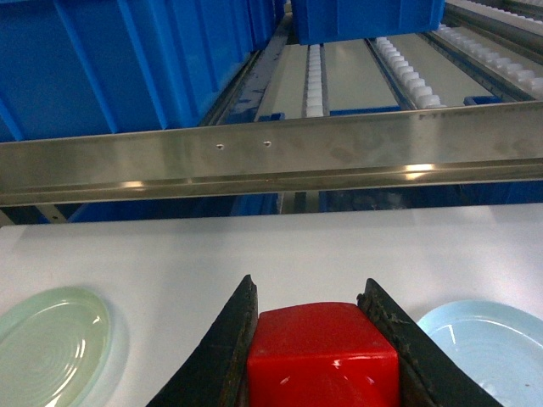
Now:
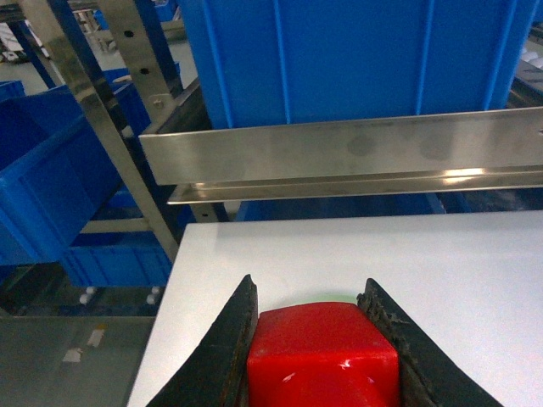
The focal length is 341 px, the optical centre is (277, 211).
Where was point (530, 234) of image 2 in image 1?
[320, 230]
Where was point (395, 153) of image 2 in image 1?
[162, 160]
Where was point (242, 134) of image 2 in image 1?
[29, 146]
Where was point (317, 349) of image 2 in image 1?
on the gripper
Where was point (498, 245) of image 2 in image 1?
[287, 241]
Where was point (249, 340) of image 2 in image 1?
on the gripper
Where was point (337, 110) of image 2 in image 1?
[100, 125]
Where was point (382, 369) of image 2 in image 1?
on the gripper
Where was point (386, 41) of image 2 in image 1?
[111, 66]
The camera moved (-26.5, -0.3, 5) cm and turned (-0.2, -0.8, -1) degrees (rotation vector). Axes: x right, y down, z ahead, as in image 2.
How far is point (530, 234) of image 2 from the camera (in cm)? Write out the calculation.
Same point in image 1: (320, 230)
Lens distortion: small
Without the rotation = (320, 230) rotated by (0.2, 0.8, 1) degrees = (325, 230)
Shift in x = 325 - 530 = -205 px
Pixels from centre = 325 - 277 = 48 px
Depth = (focal length × move right - pixels from centre × move ahead) / shift = (341 × (-26.5) - 48 × 5) / (-205) = (-9036.5 - 240) / (-205) = -9276.5 / (-205) = 45.3 cm
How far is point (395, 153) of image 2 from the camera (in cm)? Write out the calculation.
Same point in image 1: (162, 160)
Lens distortion: small
Without the rotation = (162, 160) rotated by (0.2, 0.8, 1) degrees = (168, 157)
Shift in x = 168 - 395 = -227 px
Pixels from centre = 168 - 277 = -109 px
Depth = (focal length × move right - pixels from centre × move ahead) / shift = (341 × (-26.5) - (-109) × 5) / (-227) = (-9036.5 - (-545)) / (-227) = -8491.5 / (-227) = 37.4 cm
